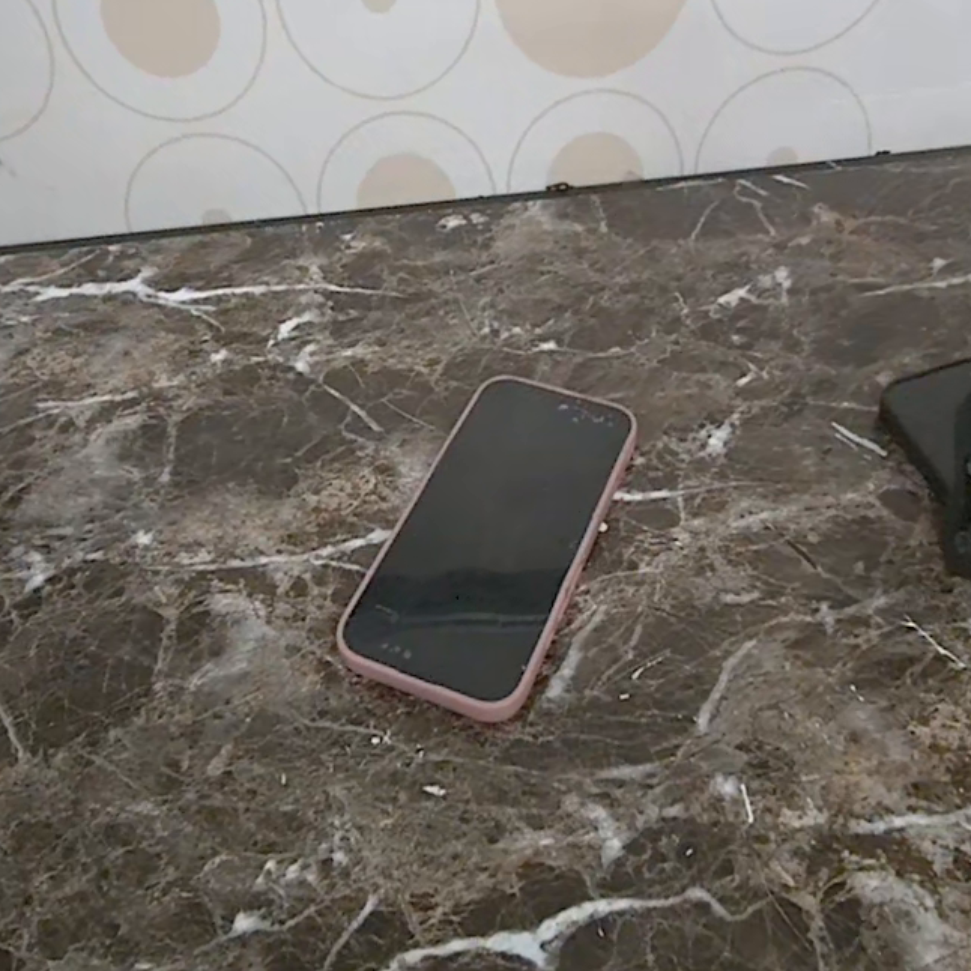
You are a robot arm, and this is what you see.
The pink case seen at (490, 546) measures 2.9 in across.
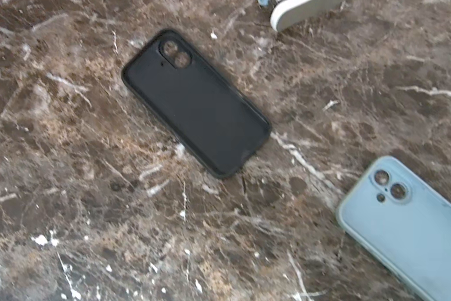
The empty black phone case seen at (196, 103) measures 2.9 in across.
